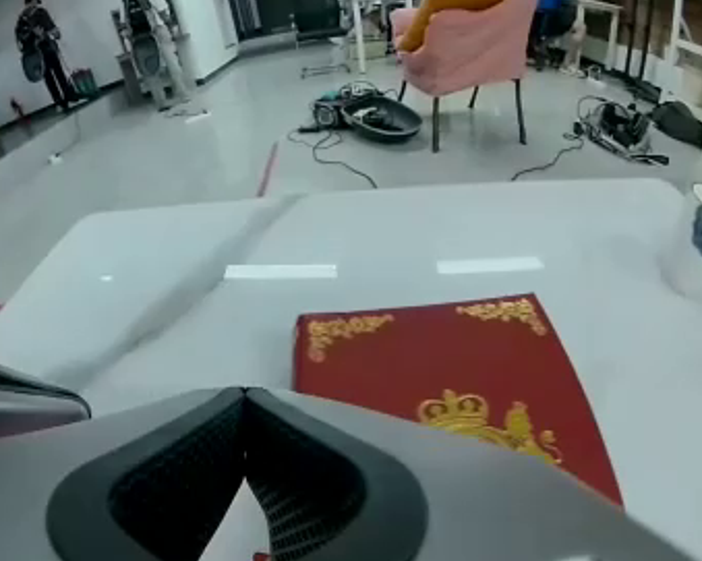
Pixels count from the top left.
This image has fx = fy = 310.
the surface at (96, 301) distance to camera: 27 centimeters
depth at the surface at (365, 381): 18 centimeters
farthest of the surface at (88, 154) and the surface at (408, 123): the surface at (88, 154)
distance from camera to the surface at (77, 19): 206 centimeters
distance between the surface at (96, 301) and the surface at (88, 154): 255 centimeters
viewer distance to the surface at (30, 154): 155 centimeters
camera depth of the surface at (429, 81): 129 centimeters
